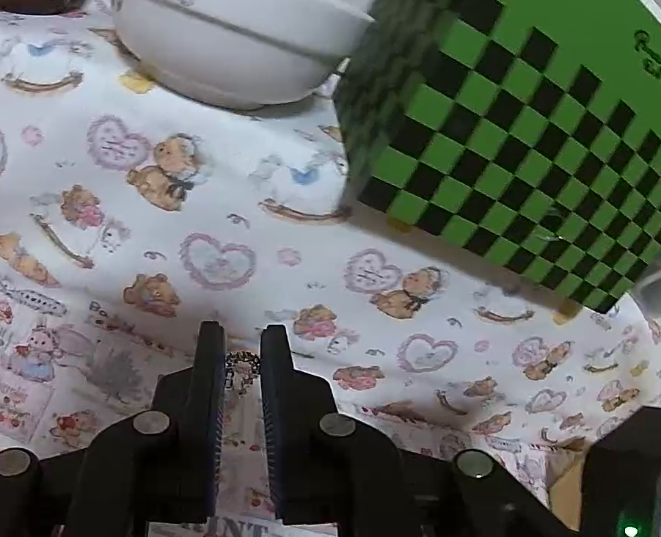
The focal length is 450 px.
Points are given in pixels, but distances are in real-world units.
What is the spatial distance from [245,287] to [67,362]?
103 millimetres

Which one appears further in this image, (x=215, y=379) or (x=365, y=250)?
(x=365, y=250)

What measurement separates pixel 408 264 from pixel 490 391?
0.440 feet

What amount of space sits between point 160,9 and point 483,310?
0.215 m

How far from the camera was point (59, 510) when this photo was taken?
0.189ft

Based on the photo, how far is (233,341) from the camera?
24.8 cm

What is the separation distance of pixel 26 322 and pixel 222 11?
0.629 ft

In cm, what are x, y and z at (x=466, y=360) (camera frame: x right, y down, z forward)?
(8.5, 5.7, 26.6)

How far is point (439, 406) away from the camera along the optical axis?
0.968 ft

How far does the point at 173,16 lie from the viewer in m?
0.133

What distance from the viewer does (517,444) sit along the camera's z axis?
13.06 inches

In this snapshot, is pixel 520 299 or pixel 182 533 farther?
pixel 520 299

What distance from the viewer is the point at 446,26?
0.136 metres

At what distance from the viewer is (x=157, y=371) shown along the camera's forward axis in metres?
0.230

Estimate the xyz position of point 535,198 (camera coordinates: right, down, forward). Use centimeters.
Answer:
(8.7, -2.7, 17.5)

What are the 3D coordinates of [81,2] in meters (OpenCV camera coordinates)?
(-0.141, -0.156, 0.200)

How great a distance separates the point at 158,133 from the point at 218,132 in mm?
26

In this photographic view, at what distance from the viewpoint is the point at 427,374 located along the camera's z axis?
0.271 m

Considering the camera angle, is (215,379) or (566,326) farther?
(566,326)

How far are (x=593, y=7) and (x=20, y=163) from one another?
0.252m

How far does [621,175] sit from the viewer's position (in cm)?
17.0

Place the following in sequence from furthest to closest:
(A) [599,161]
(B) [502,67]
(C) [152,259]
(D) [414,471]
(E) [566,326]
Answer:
(E) [566,326]
(C) [152,259]
(A) [599,161]
(B) [502,67]
(D) [414,471]

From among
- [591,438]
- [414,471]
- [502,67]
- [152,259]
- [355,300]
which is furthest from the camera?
[591,438]
